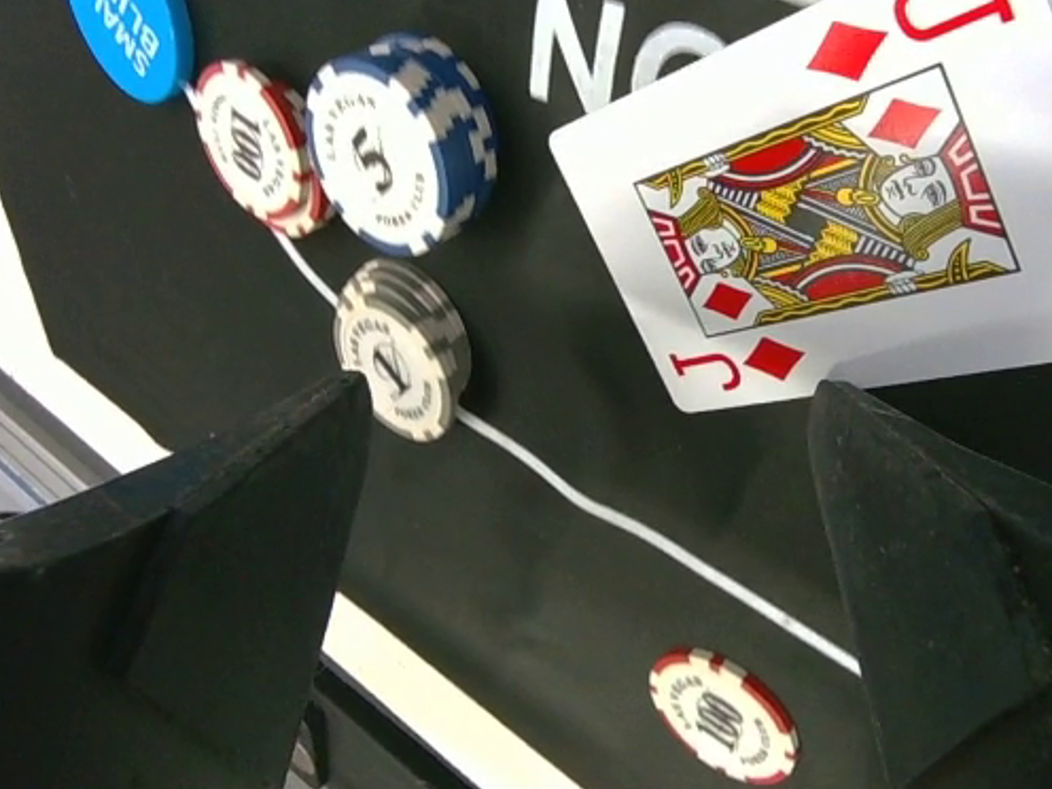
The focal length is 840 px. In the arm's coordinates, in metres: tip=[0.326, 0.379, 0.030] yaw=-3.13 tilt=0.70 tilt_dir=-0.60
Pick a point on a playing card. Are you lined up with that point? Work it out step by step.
Playing card: pixel (864, 196)
Spot straight below the gripper: (661, 337)
Error right in the picture ≈ 0.036 m
Error up in the picture ≈ 0.039 m
Picture right, in the arm's axes = (cos(yaw), sin(yaw)) = (cos(-3.13), sin(-3.13)) = (-1.000, -0.012)
Picture up, in the arm's axes = (-sin(yaw), cos(yaw)) = (0.012, -1.000)
Move = error right × picture right + error up × picture up = 0.036 × (-1.000, -0.012) + 0.039 × (0.012, -1.000) = (-0.036, -0.039) m
New position = tip + move = (0.326, 0.379) + (-0.036, -0.039) = (0.290, 0.340) m
Distance to move = √((-0.036)² + (-0.039)²) = 0.053 m
Lined up (within 0.02 m)? 0.053 ≥ 0.02, so no
